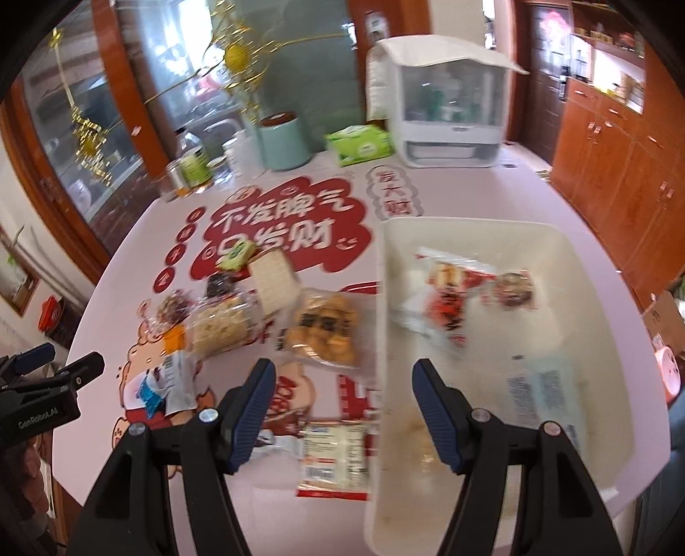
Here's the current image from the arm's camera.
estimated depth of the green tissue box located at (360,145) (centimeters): 51.1
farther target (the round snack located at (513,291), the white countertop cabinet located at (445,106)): white countertop cabinet
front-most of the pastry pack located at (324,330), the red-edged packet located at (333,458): red-edged packet
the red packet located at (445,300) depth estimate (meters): 0.237
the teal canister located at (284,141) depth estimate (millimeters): 517
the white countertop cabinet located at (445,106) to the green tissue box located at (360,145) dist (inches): 7.9
